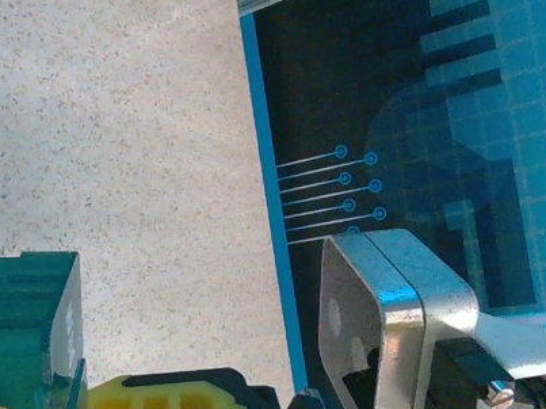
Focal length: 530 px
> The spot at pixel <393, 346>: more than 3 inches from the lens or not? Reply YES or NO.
YES
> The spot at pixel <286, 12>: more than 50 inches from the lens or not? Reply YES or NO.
NO
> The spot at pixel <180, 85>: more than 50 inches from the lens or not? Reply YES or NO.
NO
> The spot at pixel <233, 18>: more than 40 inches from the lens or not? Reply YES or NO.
NO
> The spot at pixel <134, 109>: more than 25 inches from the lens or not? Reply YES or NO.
NO
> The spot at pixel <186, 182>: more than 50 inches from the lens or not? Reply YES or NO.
NO
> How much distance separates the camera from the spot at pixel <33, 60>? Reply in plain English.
The depth of the spot at pixel <33, 60> is 15.3 inches.
